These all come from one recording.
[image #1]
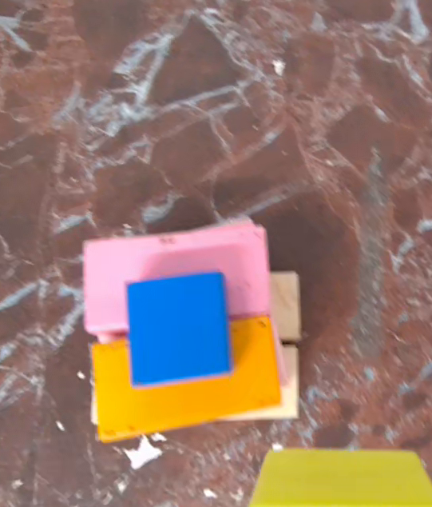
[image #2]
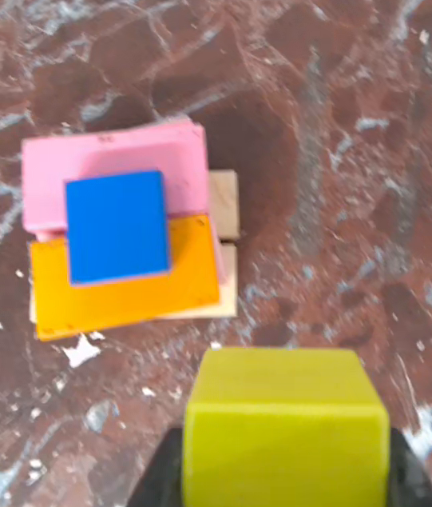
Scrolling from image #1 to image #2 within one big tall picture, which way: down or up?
down
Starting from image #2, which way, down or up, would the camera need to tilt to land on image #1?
up
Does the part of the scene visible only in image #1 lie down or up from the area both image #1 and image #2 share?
up
